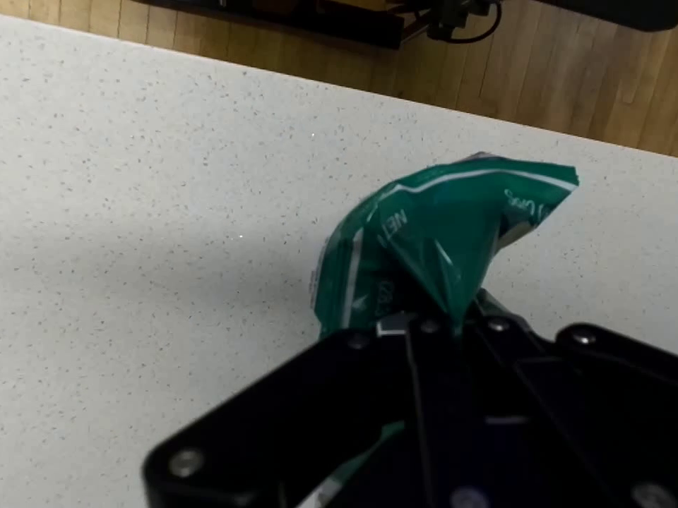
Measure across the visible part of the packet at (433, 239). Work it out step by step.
True size ≈ 4.0 cm
Edges: (376, 191), (482, 280)
Size in pixels = √((482 − 376)² + (280 − 191)²) = 138 px
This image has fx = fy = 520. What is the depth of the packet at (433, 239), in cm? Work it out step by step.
Distance from the camera = focal length × true size ÷ size in pixels = 520 × 4.0 ÷ 138 = 15.1 cm
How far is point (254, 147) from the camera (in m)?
0.410
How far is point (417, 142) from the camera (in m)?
0.439
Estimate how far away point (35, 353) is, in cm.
41.0
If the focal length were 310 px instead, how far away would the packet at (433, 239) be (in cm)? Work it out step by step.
Distance from the camera = focal length × true size ÷ size in pixels = 310 × 4.0 ÷ 138 = 9.0 cm
